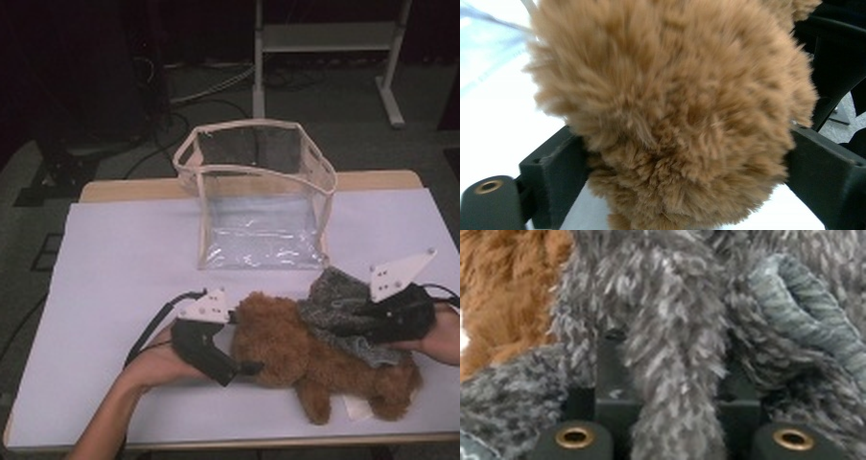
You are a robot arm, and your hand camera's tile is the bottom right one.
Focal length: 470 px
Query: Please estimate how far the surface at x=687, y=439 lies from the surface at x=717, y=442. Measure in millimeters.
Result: About 6 millimetres.
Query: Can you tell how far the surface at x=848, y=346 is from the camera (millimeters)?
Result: About 103 millimetres.
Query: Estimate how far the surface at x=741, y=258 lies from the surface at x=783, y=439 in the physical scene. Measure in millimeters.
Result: Approximately 45 millimetres.
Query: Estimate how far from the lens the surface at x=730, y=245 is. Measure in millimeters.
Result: About 104 millimetres from the camera.
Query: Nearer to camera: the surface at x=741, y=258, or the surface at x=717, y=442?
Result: The surface at x=717, y=442, it seems.
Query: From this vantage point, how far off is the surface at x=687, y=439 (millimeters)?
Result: Depth: 72 millimetres.
